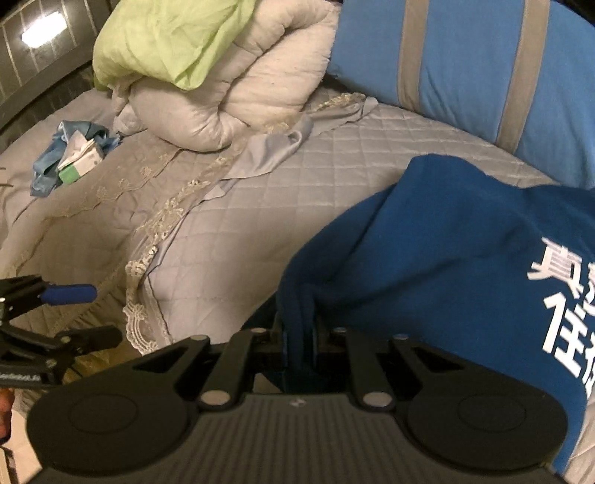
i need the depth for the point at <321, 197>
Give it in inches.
12.7in.
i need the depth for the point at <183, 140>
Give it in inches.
16.6in.
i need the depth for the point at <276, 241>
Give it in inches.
11.3in.
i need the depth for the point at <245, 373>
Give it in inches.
2.7in.
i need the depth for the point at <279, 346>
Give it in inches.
3.6in.
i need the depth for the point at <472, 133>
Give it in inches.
14.4in.
